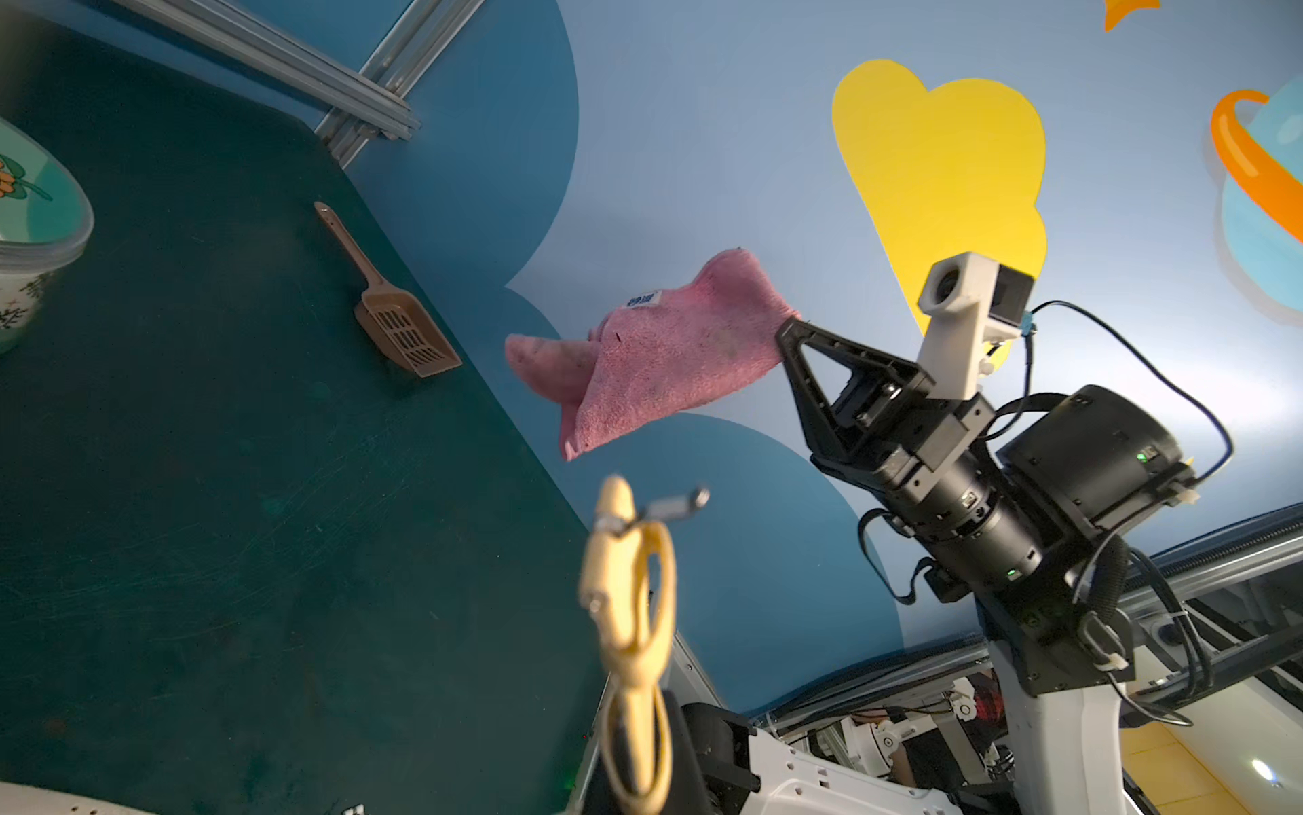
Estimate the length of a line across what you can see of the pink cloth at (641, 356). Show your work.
Actual size ≈ 16.4 cm
Opposite edges: (544, 397), (782, 297)
Apparent size = √((782 − 544)² + (397 − 297)²) = 258 px
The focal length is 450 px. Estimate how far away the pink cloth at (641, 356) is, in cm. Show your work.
Distance = focal length × actual size / apparent size = 450 × 16.4 / 258 = 28.6 cm
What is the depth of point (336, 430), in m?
0.383
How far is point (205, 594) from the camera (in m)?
0.261
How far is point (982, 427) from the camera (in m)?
0.250
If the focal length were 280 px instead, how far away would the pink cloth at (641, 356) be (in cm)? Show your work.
Distance = focal length × actual size / apparent size = 280 × 16.4 / 258 = 17.8 cm
